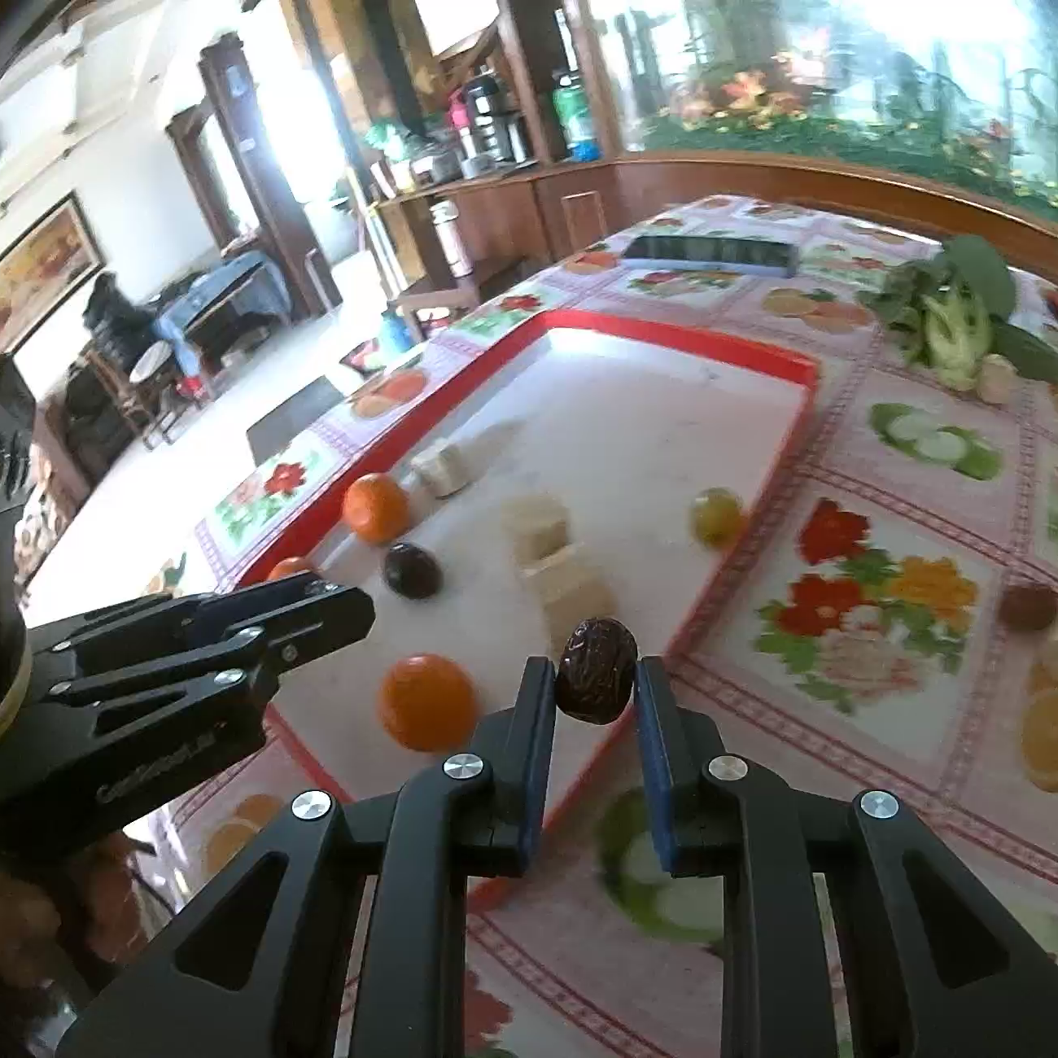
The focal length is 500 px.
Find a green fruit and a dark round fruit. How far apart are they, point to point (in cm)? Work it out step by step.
Green fruit: pixel (714, 515), depth ≈ 20.0 cm
Dark round fruit: pixel (412, 570), depth ≈ 21.0 cm
Offset in the image plane ≈ 13.1 cm
Depth offset = 21.0 − 20.0 = 1.0 cm
Straight-line distance = √(offset in the image plane² + depth offset²) = √(13.1² + 1.0²) = 13.1 cm
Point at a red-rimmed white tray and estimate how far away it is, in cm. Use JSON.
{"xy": [646, 448], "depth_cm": 25.8}
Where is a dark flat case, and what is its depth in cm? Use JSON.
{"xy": [709, 255], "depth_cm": 40.2}
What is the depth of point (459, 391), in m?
0.301
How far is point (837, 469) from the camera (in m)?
0.227
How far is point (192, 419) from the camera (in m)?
2.567
